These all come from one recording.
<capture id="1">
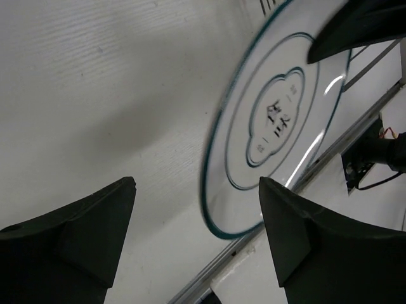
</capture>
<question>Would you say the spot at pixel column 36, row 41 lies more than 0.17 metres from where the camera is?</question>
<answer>yes</answer>
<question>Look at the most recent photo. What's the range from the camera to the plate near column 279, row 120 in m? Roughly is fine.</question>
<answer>around 0.19 metres</answer>
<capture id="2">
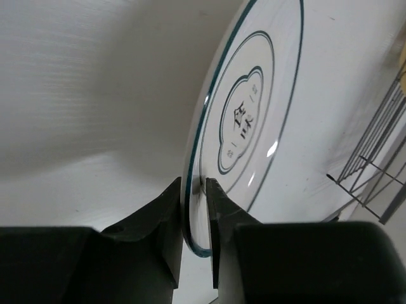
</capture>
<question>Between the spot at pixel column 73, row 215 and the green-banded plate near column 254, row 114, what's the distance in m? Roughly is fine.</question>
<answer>around 0.14 metres</answer>
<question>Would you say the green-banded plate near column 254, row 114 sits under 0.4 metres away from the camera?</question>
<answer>yes</answer>
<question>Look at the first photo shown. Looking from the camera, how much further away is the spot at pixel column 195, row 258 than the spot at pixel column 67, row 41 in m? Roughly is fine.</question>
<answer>around 0.13 metres</answer>
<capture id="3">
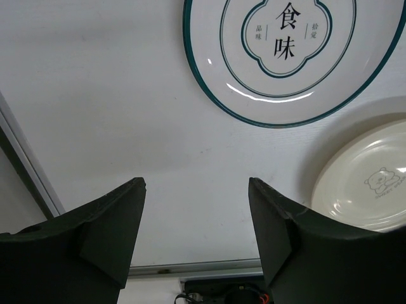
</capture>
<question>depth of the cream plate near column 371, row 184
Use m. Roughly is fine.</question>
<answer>around 0.31 metres</answer>
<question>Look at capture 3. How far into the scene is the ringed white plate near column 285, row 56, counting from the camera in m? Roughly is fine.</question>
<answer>around 0.23 metres</answer>
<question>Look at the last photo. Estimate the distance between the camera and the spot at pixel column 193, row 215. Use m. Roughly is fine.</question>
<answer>around 0.34 metres</answer>
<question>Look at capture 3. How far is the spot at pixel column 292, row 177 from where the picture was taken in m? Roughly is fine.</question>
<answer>around 0.31 metres</answer>
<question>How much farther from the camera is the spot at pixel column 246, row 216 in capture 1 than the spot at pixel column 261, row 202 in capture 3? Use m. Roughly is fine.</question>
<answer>0.09 metres</answer>
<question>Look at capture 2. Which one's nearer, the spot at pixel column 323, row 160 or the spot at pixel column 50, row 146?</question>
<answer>the spot at pixel column 50, row 146</answer>
